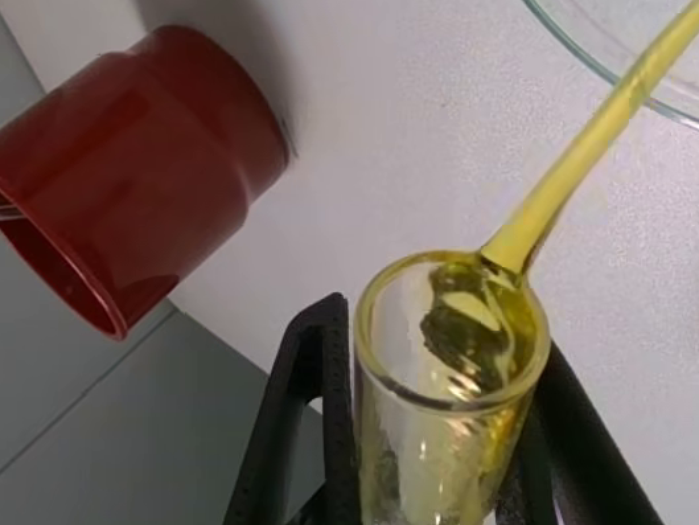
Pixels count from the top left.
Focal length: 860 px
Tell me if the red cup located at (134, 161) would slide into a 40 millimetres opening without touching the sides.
No
